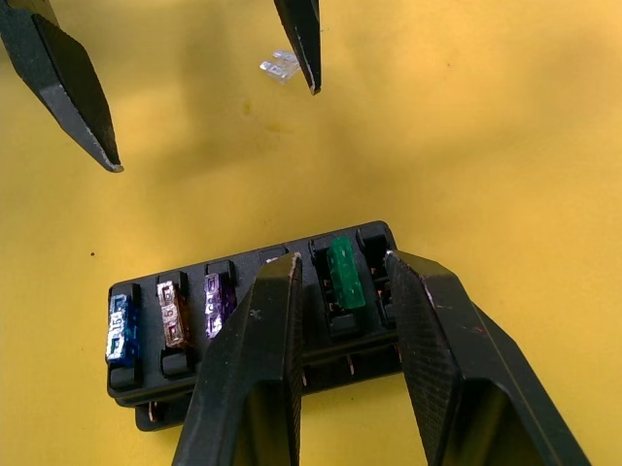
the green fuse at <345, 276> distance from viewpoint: 11 cm
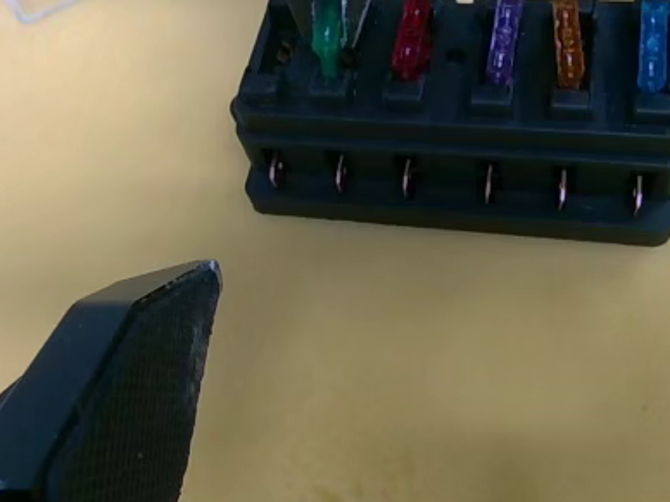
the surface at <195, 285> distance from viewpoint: 9 cm
